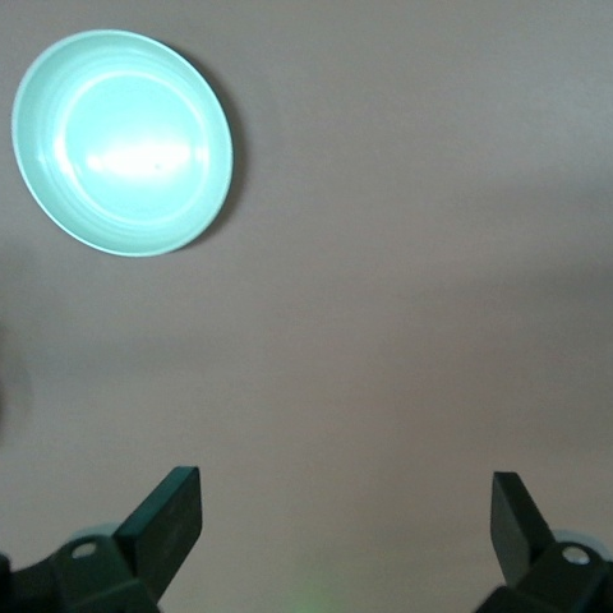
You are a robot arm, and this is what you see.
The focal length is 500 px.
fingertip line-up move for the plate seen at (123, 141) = left 23.5 centimetres, then up 19.9 centimetres
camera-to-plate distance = 47.2 centimetres
